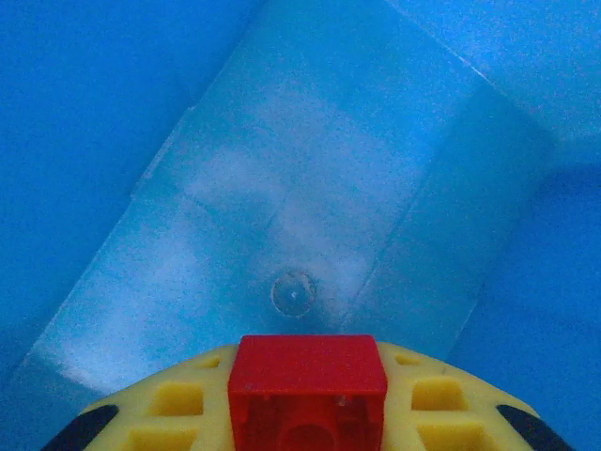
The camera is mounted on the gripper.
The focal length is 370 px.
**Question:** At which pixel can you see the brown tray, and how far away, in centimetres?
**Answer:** I don't see a brown tray.

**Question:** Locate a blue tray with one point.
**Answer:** (310, 208)

